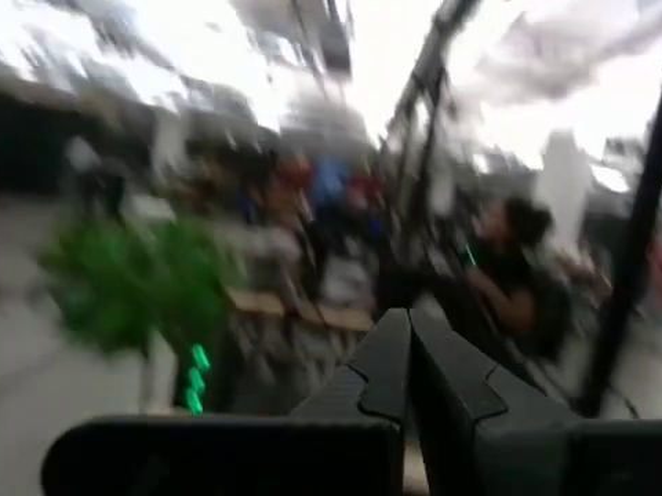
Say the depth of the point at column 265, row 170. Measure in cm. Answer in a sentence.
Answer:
The range from the camera to the point at column 265, row 170 is 497.8 centimeters.
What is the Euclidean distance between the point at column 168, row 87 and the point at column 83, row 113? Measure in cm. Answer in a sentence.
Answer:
As the crow flies, the point at column 168, row 87 to the point at column 83, row 113 is 92.7 centimeters.
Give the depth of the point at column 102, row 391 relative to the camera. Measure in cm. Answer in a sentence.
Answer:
Relative to the camera, the point at column 102, row 391 sits at a depth of 269.0 centimeters.
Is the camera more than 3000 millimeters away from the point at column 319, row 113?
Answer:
yep
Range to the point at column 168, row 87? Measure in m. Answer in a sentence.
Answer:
Measured from the camera, the point at column 168, row 87 is 4.935 meters away.
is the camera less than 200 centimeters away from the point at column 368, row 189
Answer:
nope
